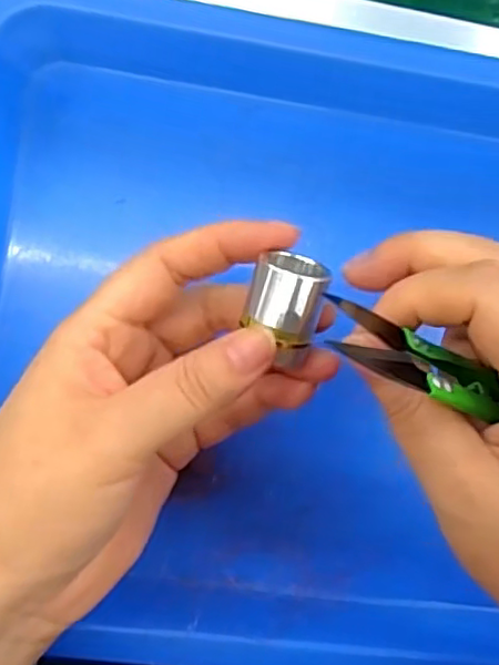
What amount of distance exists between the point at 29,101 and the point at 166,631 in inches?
8.71

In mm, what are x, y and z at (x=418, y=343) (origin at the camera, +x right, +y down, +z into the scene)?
(47, 3, 188)

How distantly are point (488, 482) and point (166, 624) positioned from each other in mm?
152

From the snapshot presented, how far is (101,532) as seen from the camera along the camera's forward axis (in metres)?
0.197

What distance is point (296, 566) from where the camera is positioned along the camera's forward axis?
29.3 cm

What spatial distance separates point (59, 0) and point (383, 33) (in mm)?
151

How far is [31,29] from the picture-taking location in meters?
0.277

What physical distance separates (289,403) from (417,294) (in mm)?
63

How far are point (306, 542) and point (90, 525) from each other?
5.03 inches

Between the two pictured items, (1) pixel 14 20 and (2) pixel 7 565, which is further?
(1) pixel 14 20

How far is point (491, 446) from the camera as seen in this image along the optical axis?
7.34 inches

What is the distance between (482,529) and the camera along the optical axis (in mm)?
182

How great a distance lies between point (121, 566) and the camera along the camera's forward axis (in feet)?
0.753

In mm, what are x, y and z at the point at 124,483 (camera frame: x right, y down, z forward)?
(-35, 42, 196)

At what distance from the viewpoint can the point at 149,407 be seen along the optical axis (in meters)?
0.193

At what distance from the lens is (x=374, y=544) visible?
0.963ft

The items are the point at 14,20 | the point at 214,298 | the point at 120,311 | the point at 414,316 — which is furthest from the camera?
the point at 14,20

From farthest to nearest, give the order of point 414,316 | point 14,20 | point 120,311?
point 14,20 > point 120,311 > point 414,316

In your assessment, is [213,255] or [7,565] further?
[213,255]

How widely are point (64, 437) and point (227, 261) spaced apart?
71 millimetres

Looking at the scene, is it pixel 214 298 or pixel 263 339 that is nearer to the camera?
pixel 263 339

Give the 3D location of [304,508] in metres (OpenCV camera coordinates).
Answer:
(0.024, 0.076, 0.298)

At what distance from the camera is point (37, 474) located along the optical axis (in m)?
0.189
